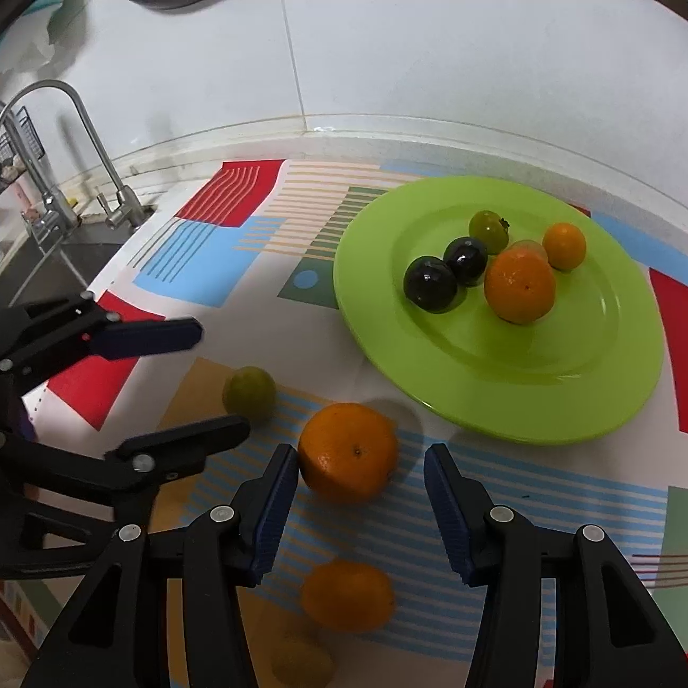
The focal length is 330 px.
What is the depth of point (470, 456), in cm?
13.9
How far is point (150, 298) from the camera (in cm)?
21.4
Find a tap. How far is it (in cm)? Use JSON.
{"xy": [131, 211], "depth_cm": 29.2}
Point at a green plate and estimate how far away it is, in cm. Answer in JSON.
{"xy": [563, 378], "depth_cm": 14.5}
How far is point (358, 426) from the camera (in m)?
0.117
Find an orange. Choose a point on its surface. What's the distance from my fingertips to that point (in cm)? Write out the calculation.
Where the fingertips would meet: pixel (363, 453), depth ≈ 12.9 cm
Orange: pixel (349, 443), depth ≈ 11.3 cm
Ahead = object depth − fingertip depth = 11.3 − 12.9 = -1.6 cm
Right of the fingertips ≈ -0.5 cm
Down from the fingertips ≈ -0.9 cm
Distance = √(ahead² + right² + down²) = √((-1.6)² + (-0.5)² + (-0.9)²) = 1.9 cm
